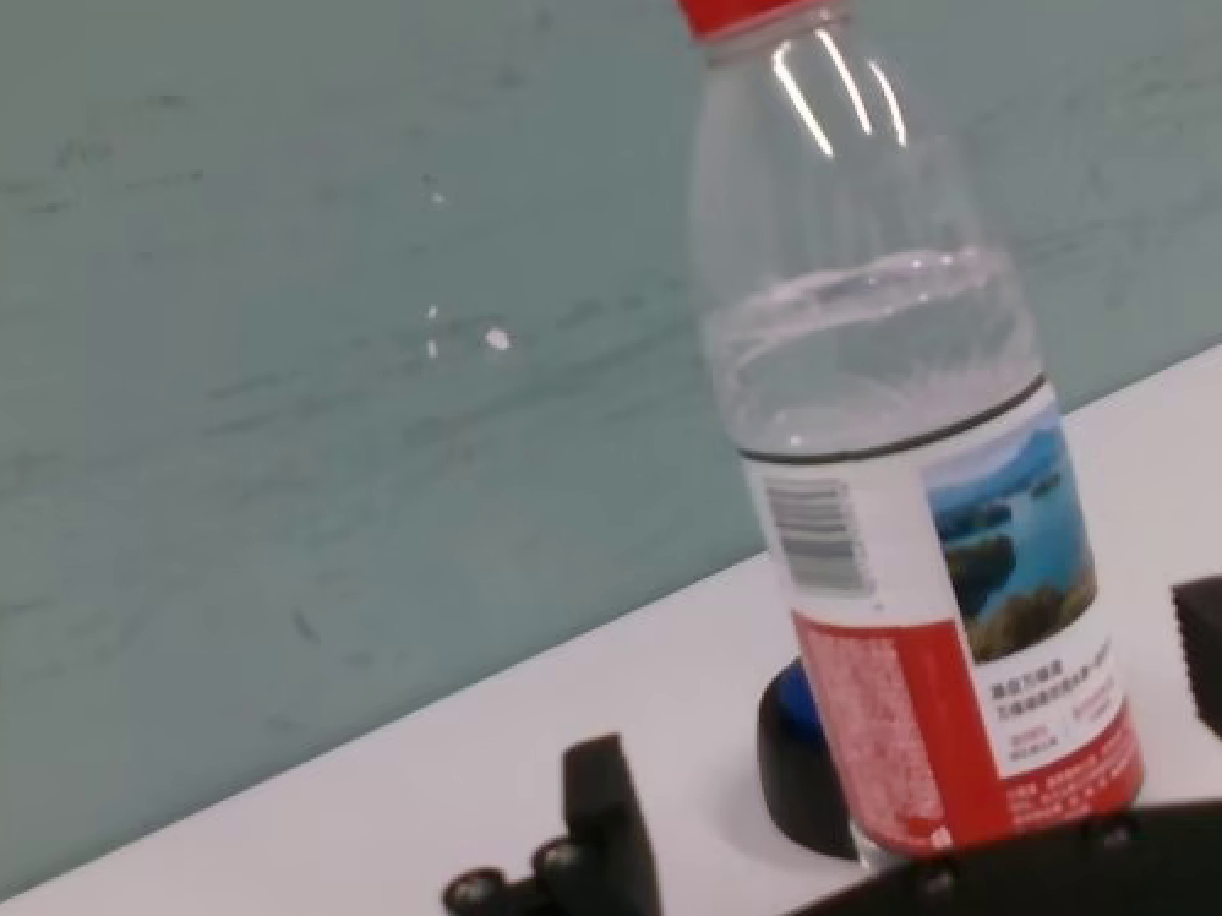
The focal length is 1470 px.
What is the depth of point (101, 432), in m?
0.514
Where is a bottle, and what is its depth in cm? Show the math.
Position in the image: (890, 415)
Opposite edges: (726, 421), (1031, 331)
Size in pixels = sqrt((1031 - 726)^2 + (421 - 331)^2) = 318 px
True size: about 6.2 cm
Distance from the camera = focal length * true size / size in pixels = 1470 * 6.2 / 318 = 28.7 cm
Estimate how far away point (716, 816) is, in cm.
42.9
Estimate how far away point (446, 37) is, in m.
0.548
